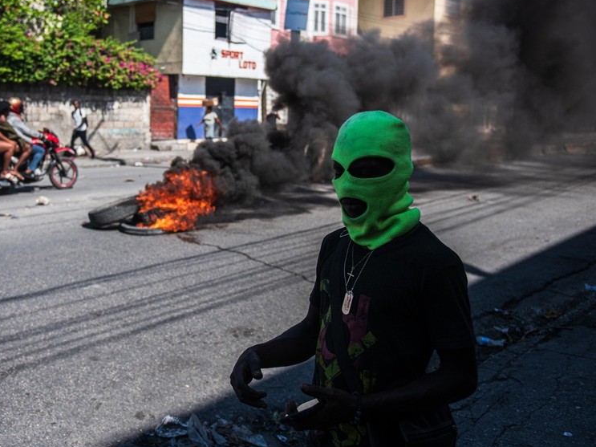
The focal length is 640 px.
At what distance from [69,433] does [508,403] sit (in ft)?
8.40

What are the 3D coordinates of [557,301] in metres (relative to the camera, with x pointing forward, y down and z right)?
(6.16, 0.74, 2.47)

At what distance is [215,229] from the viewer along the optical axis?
28.1 feet

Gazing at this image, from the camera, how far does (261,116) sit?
30925 mm

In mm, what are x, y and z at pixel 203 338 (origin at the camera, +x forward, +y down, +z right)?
(4798, 854, -705)

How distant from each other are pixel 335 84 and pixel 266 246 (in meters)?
6.95

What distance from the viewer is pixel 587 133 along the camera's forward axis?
26.1 metres

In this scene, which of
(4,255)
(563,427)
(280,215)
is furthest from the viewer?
(280,215)

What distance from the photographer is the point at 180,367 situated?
14.1 feet

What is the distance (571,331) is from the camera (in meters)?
5.30

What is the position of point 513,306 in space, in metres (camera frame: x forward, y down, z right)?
(5.95, 0.77, 1.98)

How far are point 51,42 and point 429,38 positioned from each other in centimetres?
1132

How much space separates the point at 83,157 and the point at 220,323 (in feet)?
53.9

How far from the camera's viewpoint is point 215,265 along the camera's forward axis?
6.78 m

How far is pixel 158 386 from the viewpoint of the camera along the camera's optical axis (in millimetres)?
4001

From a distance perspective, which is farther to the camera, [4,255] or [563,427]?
[4,255]

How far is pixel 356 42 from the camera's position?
15841mm

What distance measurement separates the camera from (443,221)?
984 centimetres

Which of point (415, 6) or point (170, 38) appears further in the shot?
point (415, 6)

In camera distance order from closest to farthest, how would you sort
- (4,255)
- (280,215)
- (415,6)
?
(4,255) → (280,215) → (415,6)

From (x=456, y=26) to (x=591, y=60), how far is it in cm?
380

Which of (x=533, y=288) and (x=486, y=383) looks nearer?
(x=486, y=383)

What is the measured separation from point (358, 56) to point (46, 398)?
42.5ft
